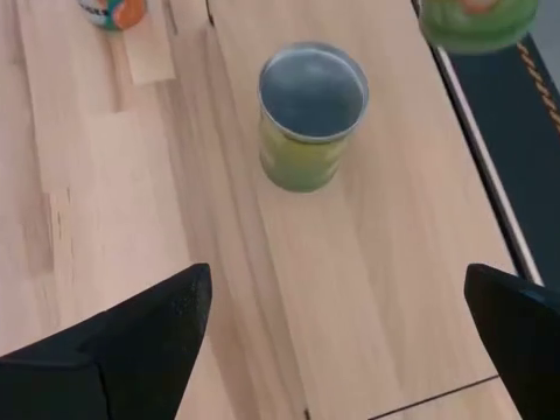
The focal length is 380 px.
Estimate the distance between the camera and point (508, 183).
[a] 79.6 centimeters
[b] 210.5 centimeters
[c] 129.5 centimeters

[c] 129.5 centimeters

checking depth order, point (268, 182) or point (268, 124) nearer the camera?
[a] point (268, 182)
[b] point (268, 124)

[b] point (268, 124)

Please verify whether the lens is less than 200 centimeters from point (543, 239).
[a] No
[b] Yes

[b] Yes

Any idea how far point (425, 338) is from point (508, 183)?
[a] 123.8 centimeters
[b] 57.0 centimeters

[a] 123.8 centimeters

Estimate the camera's range to point (335, 386).
[a] 27.9 centimeters
[b] 7.8 centimeters
[c] 14.7 centimeters
[d] 52.8 centimeters

[a] 27.9 centimeters

